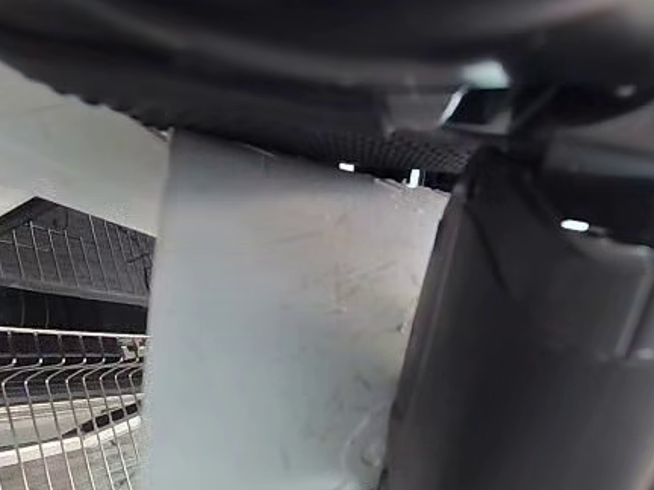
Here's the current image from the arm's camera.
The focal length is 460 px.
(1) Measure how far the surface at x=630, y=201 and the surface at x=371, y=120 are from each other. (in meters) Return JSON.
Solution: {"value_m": 0.038}
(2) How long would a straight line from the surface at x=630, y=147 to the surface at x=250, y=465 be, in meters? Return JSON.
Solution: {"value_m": 0.089}
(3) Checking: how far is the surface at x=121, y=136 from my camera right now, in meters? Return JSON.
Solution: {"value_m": 0.110}
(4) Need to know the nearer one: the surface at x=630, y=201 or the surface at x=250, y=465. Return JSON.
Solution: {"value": "surface at x=630, y=201"}
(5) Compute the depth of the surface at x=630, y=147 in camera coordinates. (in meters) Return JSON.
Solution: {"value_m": 0.057}
